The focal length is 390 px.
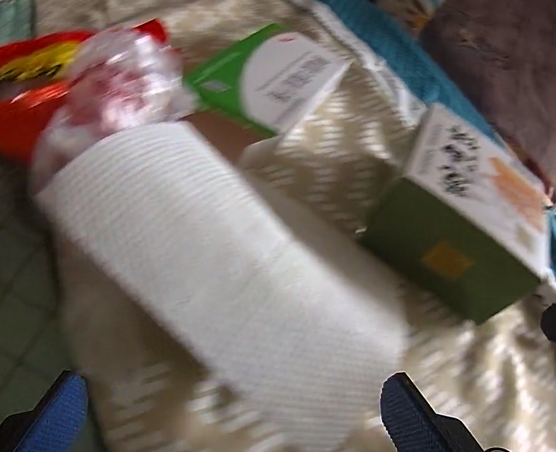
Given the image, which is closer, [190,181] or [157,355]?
[190,181]

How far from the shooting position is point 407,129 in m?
0.297

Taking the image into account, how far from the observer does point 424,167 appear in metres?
0.184

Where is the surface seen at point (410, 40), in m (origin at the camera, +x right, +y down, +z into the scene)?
(0.182, -0.250, 0.460)

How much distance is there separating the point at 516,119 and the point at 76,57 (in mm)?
663

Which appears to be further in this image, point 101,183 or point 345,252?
point 345,252

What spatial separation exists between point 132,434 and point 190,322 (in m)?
0.068

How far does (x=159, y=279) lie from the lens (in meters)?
0.101

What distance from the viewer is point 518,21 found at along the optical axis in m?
0.655

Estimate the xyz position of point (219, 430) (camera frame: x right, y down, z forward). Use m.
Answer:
(-0.022, 0.080, 0.137)

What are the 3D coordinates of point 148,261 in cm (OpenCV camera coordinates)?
(-3.5, 0.9, 10.2)

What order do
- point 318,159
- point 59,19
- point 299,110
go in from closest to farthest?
point 299,110, point 318,159, point 59,19

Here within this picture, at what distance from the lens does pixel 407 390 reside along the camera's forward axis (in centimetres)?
9.6

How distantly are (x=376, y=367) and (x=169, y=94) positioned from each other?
0.133 metres

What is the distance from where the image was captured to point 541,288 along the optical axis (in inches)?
9.63

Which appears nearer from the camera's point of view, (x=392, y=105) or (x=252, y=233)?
(x=252, y=233)

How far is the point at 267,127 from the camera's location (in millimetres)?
206

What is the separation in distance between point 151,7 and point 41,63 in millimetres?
186

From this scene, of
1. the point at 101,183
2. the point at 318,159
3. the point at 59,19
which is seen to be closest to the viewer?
the point at 101,183

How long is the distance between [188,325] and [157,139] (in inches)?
2.65

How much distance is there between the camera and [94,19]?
0.295 meters

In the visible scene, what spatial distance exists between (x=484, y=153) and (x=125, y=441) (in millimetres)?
242

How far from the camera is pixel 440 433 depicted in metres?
0.077
